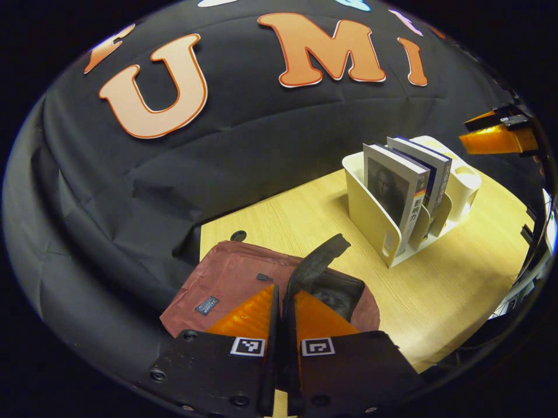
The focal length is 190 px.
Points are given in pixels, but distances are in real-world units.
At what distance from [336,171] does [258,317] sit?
661 mm

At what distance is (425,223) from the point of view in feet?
0.95

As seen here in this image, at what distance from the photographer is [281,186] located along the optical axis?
644mm

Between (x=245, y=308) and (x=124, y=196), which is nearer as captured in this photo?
(x=245, y=308)

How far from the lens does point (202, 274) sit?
35.6 cm

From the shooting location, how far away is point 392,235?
307 mm

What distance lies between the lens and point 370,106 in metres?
0.47

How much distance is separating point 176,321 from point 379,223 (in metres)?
0.46

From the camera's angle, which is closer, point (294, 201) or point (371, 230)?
point (371, 230)

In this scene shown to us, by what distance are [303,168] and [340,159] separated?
5.78 inches

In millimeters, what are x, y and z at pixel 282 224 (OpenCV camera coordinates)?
(10, 55, 579)

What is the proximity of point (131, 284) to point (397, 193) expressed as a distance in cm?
76.6

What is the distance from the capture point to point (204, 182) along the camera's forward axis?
1.774 feet

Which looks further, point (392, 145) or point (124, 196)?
point (124, 196)

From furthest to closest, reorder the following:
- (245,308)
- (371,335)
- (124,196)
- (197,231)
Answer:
(197,231)
(124,196)
(245,308)
(371,335)

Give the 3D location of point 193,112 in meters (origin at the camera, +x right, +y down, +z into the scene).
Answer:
(-0.212, -0.277, 0.372)

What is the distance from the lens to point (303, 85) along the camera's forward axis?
0.38 metres

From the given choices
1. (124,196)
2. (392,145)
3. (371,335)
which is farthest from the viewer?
(124,196)

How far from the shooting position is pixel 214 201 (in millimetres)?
609

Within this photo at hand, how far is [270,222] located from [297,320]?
51.2 cm

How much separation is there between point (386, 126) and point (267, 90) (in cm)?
46.4

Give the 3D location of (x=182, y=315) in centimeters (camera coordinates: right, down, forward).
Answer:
(-18.3, 22.7, 26.1)

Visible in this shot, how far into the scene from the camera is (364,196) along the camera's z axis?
368 millimetres
